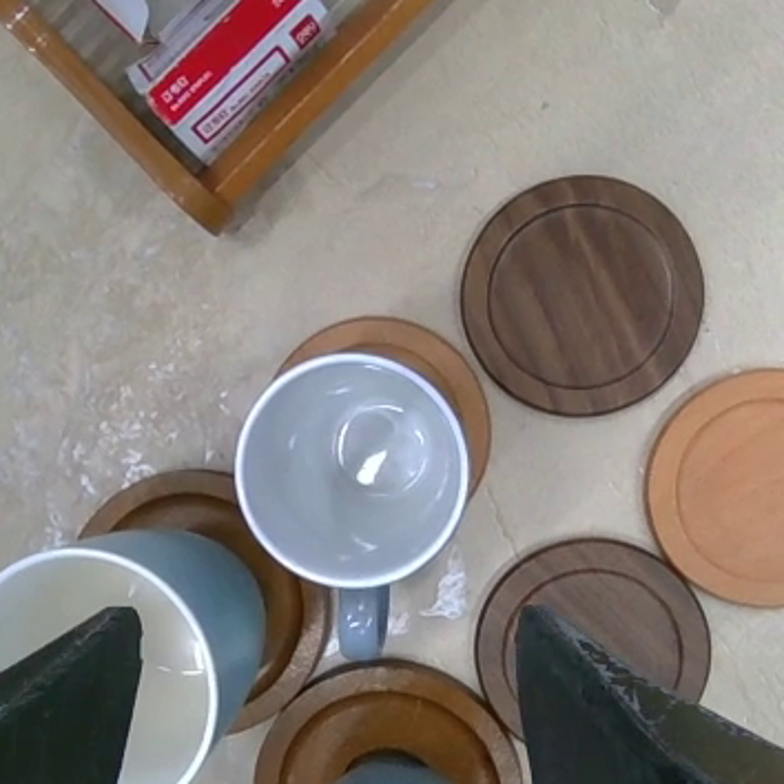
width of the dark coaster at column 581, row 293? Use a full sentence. The real width of the dark coaster at column 581, row 293 is roughly 90 millimeters.
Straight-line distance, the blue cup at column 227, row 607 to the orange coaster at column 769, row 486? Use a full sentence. The estimated distance from the orange coaster at column 769, row 486 to the blue cup at column 227, row 607 is 205 millimeters.
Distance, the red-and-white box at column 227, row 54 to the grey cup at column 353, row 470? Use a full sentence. Taking depth into account, the red-and-white box and the grey cup at column 353, row 470 are 155 millimeters apart.
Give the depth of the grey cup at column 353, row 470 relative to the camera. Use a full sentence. The scene depth at the grey cup at column 353, row 470 is 335 millimeters.
